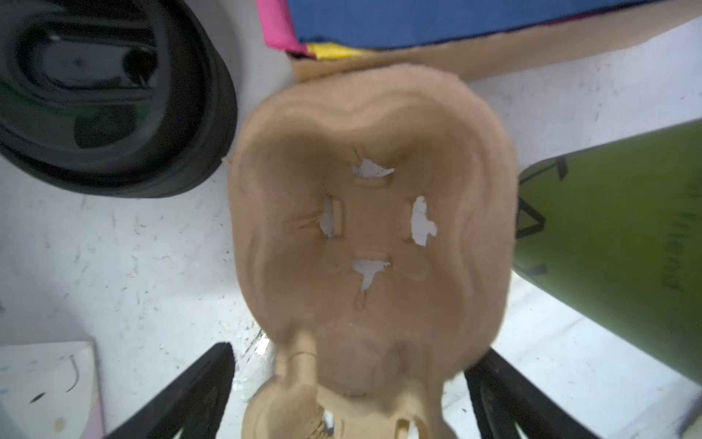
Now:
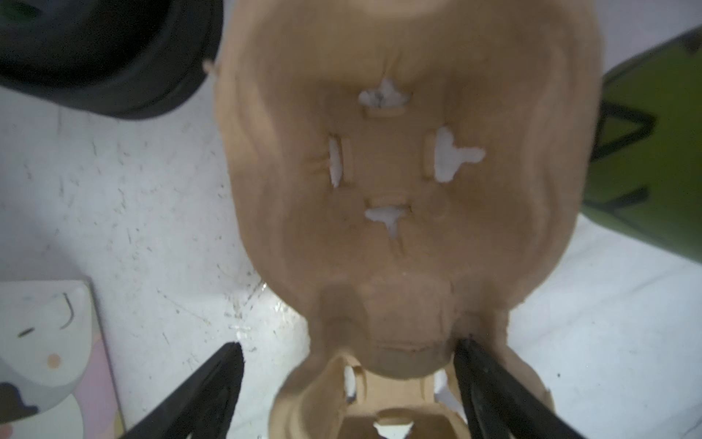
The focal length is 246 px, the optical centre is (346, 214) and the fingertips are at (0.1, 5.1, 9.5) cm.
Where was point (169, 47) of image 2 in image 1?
[199, 154]
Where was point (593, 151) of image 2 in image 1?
[515, 232]
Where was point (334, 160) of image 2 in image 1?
[326, 216]
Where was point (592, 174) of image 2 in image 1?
[517, 249]
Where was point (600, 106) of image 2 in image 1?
[517, 202]
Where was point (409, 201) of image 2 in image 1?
[390, 258]
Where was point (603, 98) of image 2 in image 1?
[519, 195]
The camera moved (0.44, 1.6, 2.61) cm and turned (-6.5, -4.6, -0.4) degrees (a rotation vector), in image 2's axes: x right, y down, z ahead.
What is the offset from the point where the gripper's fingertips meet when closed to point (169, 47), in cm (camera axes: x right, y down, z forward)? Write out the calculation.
Match in image 1: (199, 154)
Lens distortion: small
Without the rotation = (199, 154) rotated by (6.5, 4.6, 0.4) degrees = (221, 126)
Disparity in y = 126 - 47 = 79 px
Pixels from centre = 126 - 214 = -88 px
Depth = (focal length * move down - pixels from centre * move ahead) / disparity = (246 * 1.6 - (-88) * 2.61) / 79 = (393.6 - (-229.68)) / 79 = 623.28 / 79 = 7.9 cm
Right of the camera: about -5.7 cm
Down from the camera: about -5.0 cm
Offset = (right, down, depth) - fingertips = (-5.7, -5.0, 7.9) - (0.1, 5.1, 9.5) = (-5.8, -10.1, -1.6) cm
Is that point where the fingertips would close? no
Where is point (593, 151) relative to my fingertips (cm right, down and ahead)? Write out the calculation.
Match in image 1: (515, 232)
Lens distortion: small, but non-square pixels can throw off triangulation
Depth by eye: about 8.5 cm
Right of the camera: about 8.6 cm
Down from the camera: about -2.0 cm
Offset = (right, down, depth) - fingertips = (8.6, -2.0, 8.5) - (0.1, 5.1, 9.5) = (8.5, -7.1, -1.0) cm
Is that point where the fingertips would close? no
